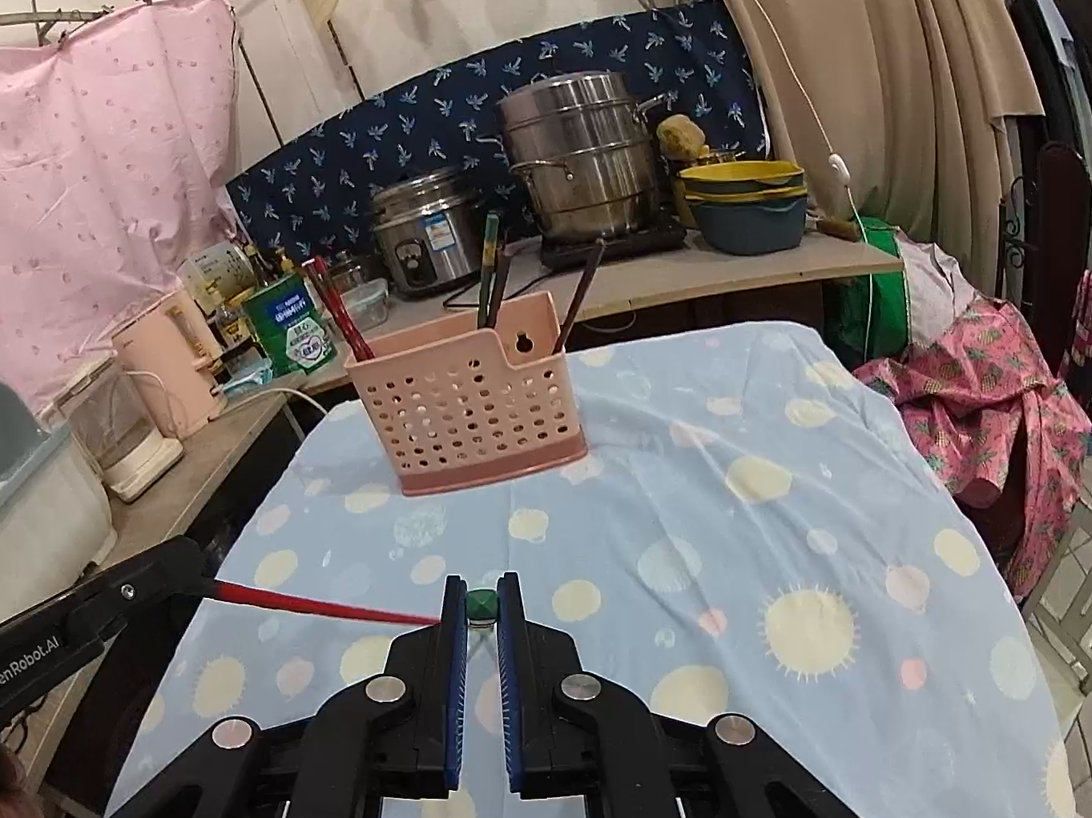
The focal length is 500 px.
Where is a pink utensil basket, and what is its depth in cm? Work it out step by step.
Pixel: (469, 406)
Opposite edges: (375, 426), (568, 373)
Apparent span = sqrt((568 - 375)**2 + (426 - 373)**2) = 200 px
Physical span ~ 17.8 cm
Distance from the camera = focal length * physical span / apparent span = 500 * 17.8 / 200 = 44.5 cm
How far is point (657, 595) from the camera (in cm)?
30.2
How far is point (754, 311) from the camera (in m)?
0.728
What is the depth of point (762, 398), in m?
0.427
